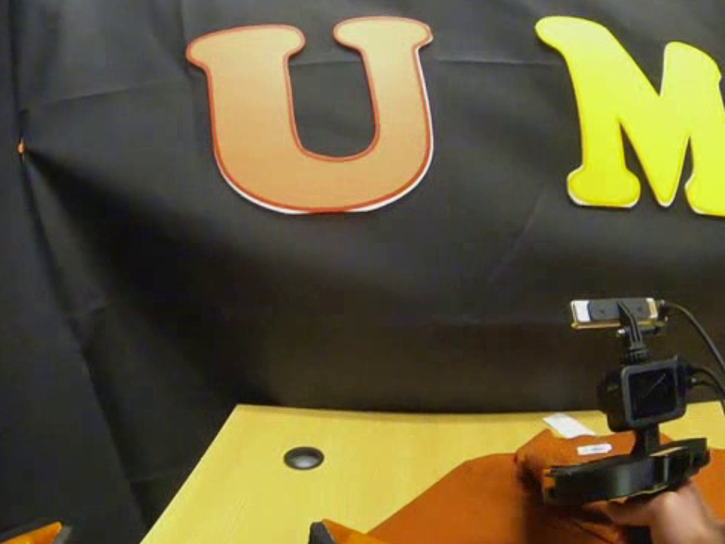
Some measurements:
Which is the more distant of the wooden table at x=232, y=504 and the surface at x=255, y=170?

surface at x=255, y=170

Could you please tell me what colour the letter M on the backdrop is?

The letter M is yellow.

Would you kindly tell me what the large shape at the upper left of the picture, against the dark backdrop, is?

It is a cut-out letter U.

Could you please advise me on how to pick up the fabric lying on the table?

Pinch a fold and lift gently.

